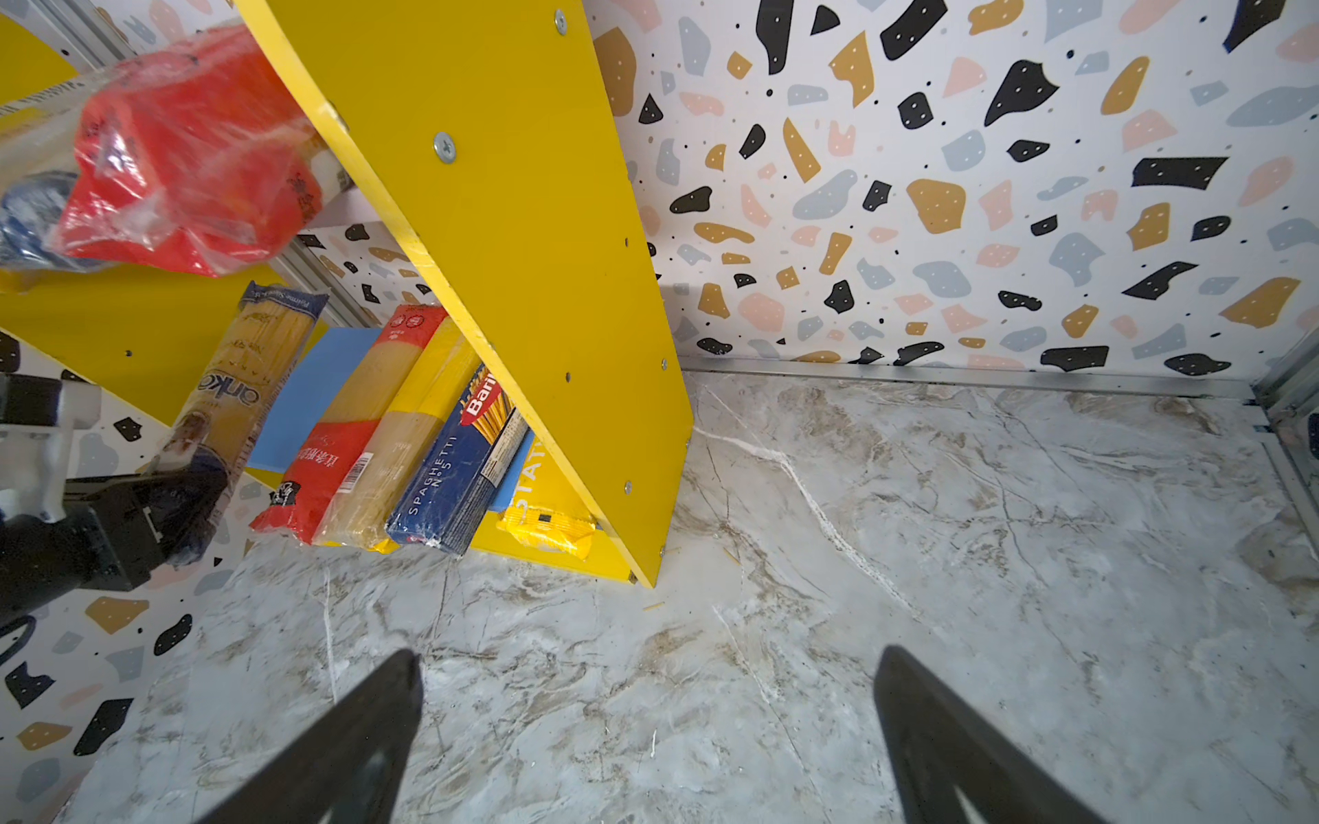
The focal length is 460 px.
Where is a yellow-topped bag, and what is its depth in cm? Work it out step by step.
Location: (547, 519)
Edge pixels: (516, 484), (593, 519)
Span in pixels = √((593 - 516)² + (519 - 484)²) = 85 px
Physical span ≈ 6.7 cm
Distance = focal length · physical span / span in pixels = 460 · 6.7 / 85 = 36.3 cm
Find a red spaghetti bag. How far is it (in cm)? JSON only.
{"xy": [327, 467], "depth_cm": 43.3}
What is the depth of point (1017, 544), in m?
0.415
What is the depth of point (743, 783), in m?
0.365
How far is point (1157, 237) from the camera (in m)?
0.397
